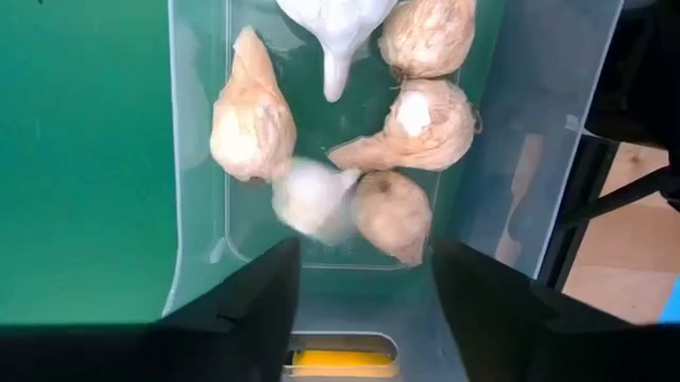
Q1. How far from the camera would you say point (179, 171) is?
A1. approximately 19.1 centimeters

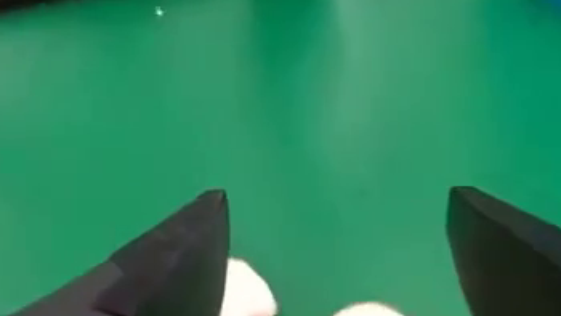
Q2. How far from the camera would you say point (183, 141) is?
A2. approximately 35.2 centimeters

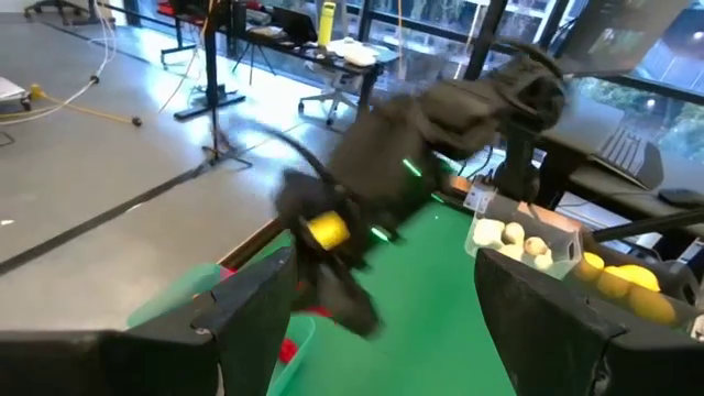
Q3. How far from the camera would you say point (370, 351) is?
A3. approximately 48.9 centimeters

